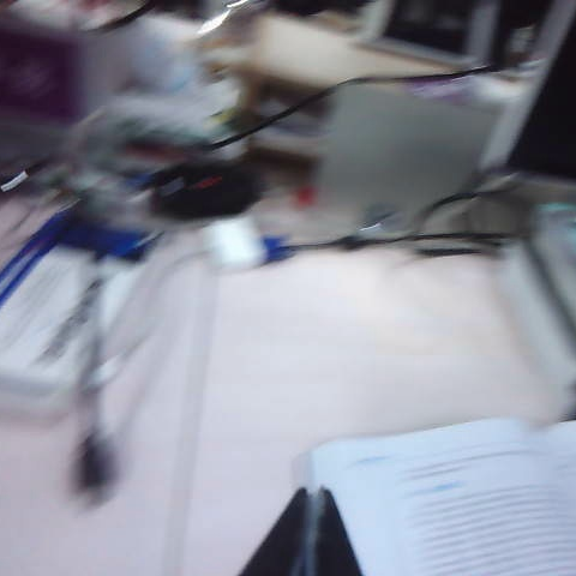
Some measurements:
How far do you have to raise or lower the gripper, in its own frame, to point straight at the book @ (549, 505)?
24.3 centimeters down
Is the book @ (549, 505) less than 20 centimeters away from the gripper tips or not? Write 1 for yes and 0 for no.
0
